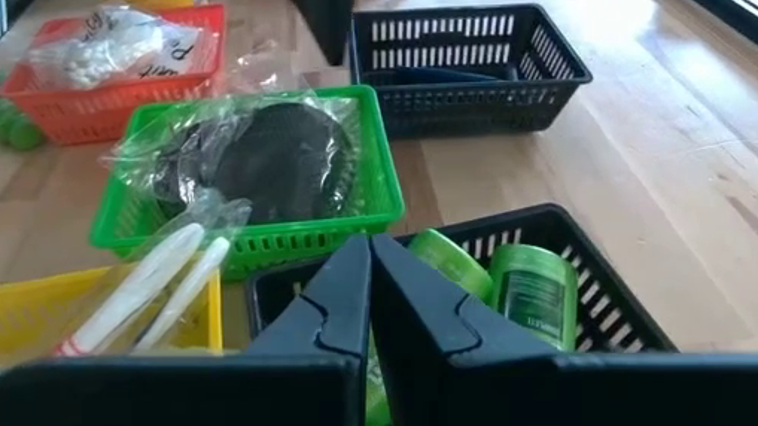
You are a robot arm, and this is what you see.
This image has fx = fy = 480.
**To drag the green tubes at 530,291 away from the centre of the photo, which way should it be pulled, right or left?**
right

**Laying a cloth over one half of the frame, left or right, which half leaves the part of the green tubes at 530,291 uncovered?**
left

